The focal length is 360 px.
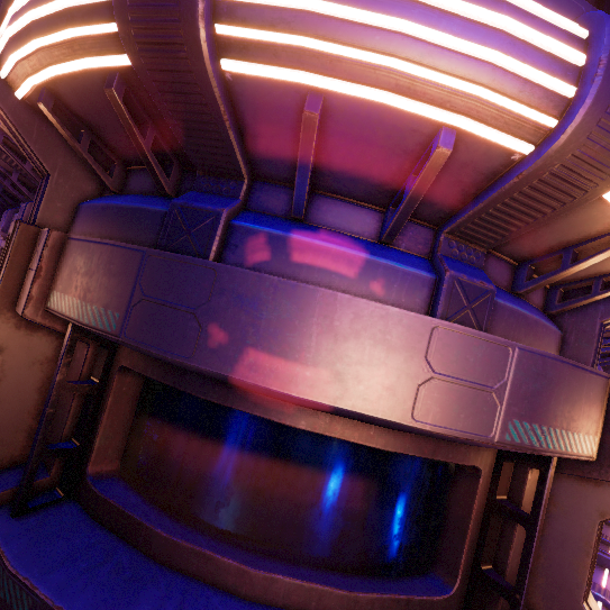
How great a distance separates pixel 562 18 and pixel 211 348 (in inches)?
101

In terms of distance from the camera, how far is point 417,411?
211 cm

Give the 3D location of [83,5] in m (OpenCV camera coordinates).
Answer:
(-1.28, -1.73, 2.10)

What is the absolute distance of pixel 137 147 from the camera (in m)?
2.59

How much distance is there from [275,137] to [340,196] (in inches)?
24.3

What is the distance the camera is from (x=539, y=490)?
2665mm

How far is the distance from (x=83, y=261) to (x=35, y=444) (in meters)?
1.53

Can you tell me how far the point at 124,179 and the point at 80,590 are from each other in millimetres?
3168

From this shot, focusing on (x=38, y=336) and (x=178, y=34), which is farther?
(x=38, y=336)

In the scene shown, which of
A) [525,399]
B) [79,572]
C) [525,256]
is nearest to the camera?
[525,399]

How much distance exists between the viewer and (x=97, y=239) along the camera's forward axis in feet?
8.97

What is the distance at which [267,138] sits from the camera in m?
2.35

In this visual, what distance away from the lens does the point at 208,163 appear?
8.61 ft

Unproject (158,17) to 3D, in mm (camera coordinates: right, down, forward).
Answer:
(-739, -1455, 1840)

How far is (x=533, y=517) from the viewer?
2.66 metres

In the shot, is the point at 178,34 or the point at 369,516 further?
the point at 369,516

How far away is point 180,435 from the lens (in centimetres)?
300

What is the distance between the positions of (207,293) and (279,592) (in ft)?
7.06

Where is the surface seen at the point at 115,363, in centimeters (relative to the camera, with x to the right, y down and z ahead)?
(-169, 52, 322)

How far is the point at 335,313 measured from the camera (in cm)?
212

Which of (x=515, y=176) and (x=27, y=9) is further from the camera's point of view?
(x=27, y=9)

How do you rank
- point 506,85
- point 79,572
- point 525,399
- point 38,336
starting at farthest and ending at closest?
point 38,336 > point 79,572 > point 525,399 > point 506,85

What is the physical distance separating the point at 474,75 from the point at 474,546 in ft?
10.9
